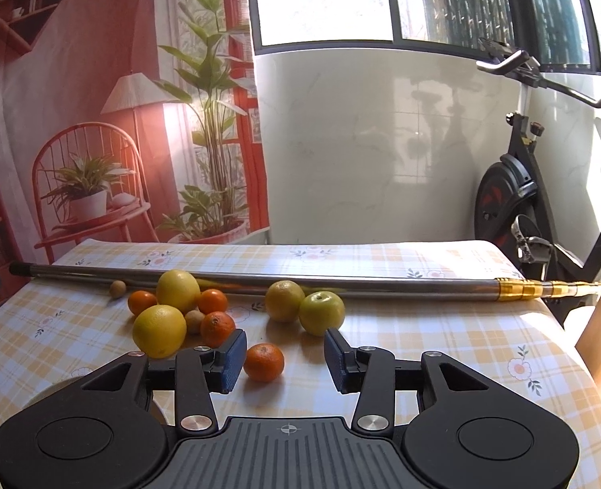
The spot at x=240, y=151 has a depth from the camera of 120.0 centimetres.
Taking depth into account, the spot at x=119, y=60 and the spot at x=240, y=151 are 63.1 centimetres apart.
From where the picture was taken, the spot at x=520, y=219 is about 65.6 centimetres away.
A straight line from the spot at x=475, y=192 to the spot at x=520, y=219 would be 86.4 centimetres long.
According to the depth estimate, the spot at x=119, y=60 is 76.6 centimetres from the camera.
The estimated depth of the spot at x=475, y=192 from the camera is 141.7 centimetres.
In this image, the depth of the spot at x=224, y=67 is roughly 102.7 centimetres.
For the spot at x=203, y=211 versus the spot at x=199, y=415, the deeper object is the spot at x=203, y=211.
